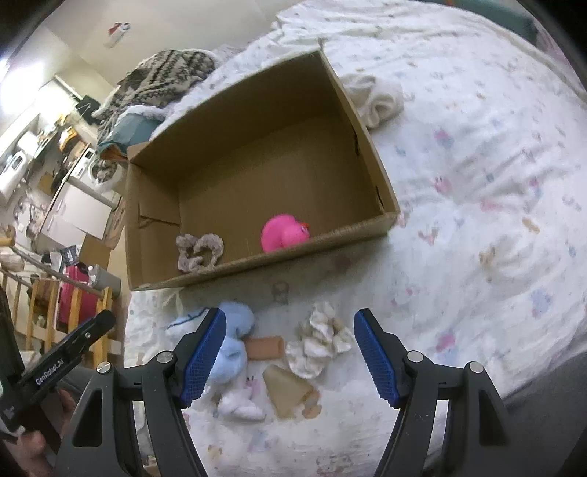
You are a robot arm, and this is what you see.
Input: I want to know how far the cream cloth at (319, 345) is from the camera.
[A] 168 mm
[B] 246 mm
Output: [A] 168 mm
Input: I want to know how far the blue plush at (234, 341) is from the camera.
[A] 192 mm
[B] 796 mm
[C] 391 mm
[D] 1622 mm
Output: [A] 192 mm
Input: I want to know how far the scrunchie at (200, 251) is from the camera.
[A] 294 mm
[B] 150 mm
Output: [A] 294 mm
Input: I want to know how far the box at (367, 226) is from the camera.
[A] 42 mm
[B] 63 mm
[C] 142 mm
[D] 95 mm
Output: [C] 142 mm
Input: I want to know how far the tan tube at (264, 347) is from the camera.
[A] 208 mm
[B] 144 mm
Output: [A] 208 mm
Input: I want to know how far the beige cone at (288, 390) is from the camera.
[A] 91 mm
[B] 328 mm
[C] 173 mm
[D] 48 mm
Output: [C] 173 mm
